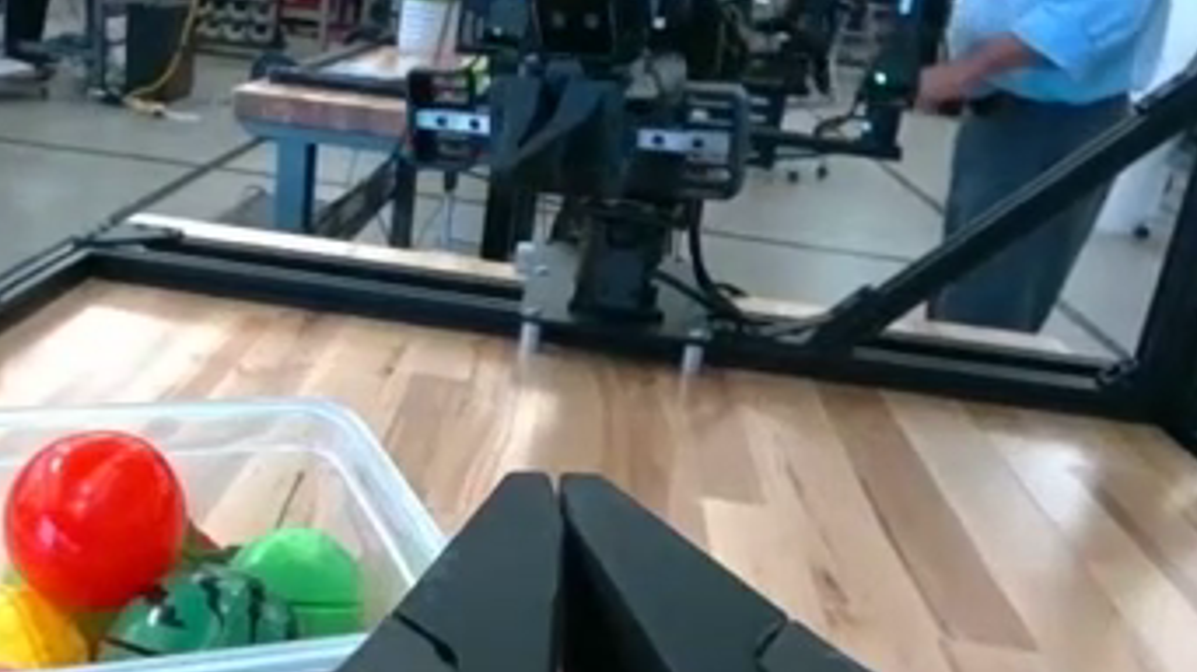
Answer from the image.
**Question:** Which direction, left or right, would you tug the green ball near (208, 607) to get it nearer the middle of the image?
**Answer:** Right.

**Question:** Which vertical edge of the frame is not the closest one to the red tomato near (92, 512), right or left?
**Answer:** Right.

**Question:** Which side edge of the image, left or right, would the green ball reach if pushed sideways along the longest route out?
**Answer:** Right.

